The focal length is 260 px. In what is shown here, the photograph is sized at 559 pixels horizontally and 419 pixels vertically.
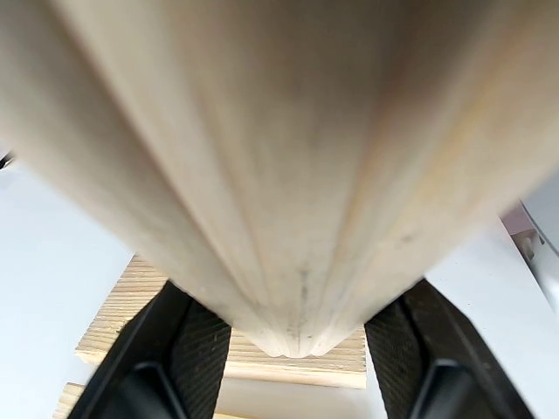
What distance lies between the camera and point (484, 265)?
0.24 meters

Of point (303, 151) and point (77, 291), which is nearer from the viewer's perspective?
point (303, 151)

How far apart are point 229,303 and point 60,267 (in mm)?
363

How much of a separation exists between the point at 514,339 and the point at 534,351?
13 mm

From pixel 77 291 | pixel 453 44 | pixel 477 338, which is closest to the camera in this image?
pixel 453 44

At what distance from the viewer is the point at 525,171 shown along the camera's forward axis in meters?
0.05

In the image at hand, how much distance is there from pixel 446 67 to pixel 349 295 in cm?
4.6

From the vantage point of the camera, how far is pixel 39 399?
0.21 metres

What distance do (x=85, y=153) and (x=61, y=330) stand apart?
307 millimetres

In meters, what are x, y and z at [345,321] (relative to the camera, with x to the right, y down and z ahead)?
(0.016, 0.026, 0.072)

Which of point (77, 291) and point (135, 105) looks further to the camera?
point (77, 291)

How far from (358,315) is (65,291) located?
34.7 cm

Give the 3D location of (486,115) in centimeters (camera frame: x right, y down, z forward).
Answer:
(2.9, -1.6, 3.9)

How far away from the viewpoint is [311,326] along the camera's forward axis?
0.07 m

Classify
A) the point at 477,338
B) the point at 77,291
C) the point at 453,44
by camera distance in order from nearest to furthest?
the point at 453,44 < the point at 477,338 < the point at 77,291

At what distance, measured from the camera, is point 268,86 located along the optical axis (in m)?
0.04

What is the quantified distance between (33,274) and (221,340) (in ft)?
1.24

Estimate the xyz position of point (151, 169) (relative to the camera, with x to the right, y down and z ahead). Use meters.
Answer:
(-0.023, -0.010, 0.044)

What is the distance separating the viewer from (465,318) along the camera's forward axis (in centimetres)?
5.9

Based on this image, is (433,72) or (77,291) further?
(77,291)

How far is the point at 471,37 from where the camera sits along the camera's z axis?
0.114ft

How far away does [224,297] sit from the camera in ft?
0.21

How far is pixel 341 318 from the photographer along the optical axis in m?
0.07
